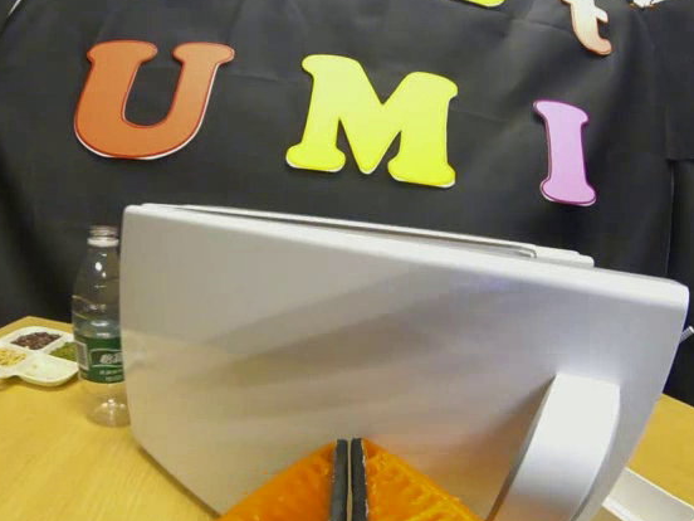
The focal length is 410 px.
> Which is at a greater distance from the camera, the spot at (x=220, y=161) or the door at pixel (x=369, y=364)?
the spot at (x=220, y=161)
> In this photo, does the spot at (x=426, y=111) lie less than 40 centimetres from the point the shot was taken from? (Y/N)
N
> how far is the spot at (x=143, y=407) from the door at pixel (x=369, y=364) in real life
20.0 centimetres
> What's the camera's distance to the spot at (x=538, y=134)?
79.1 centimetres
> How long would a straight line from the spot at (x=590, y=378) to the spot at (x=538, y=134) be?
85.5 centimetres
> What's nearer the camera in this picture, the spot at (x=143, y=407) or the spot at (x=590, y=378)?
the spot at (x=590, y=378)
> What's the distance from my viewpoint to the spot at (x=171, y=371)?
21.3 centimetres
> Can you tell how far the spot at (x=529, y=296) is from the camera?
11.3 centimetres
